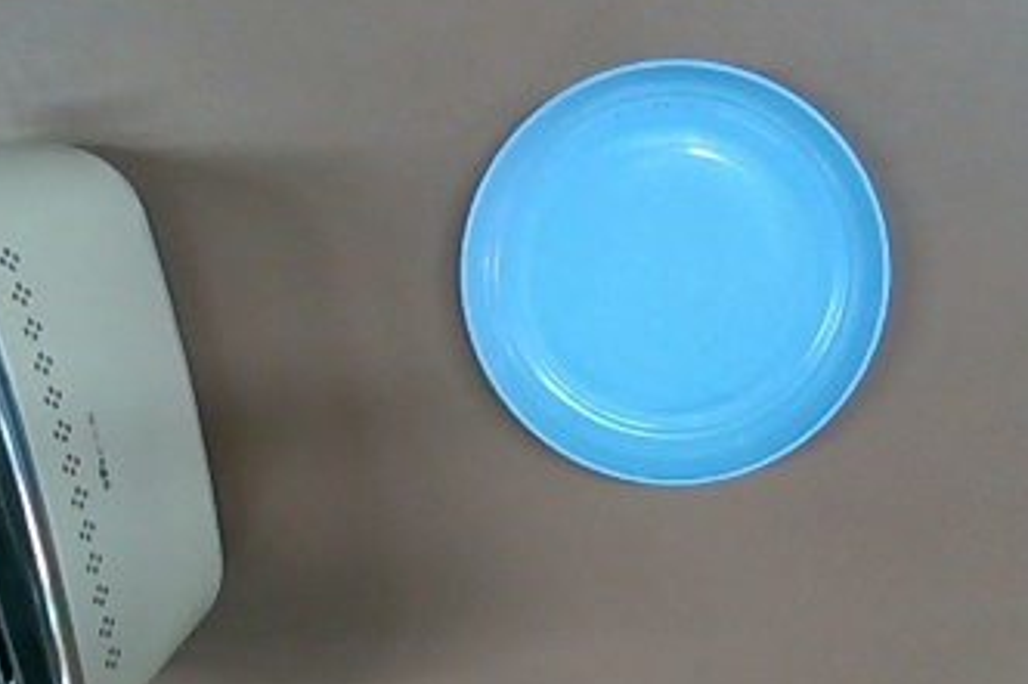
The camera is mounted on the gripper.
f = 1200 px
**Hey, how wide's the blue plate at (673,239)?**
19.9 cm

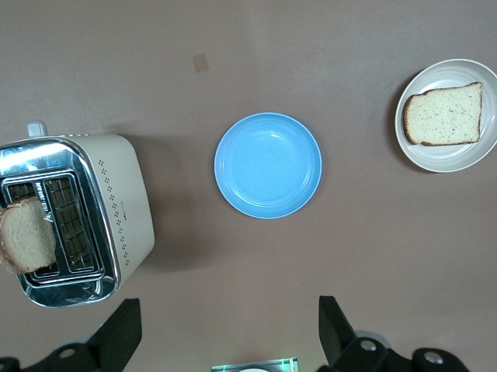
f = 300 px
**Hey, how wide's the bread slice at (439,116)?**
13.7 cm

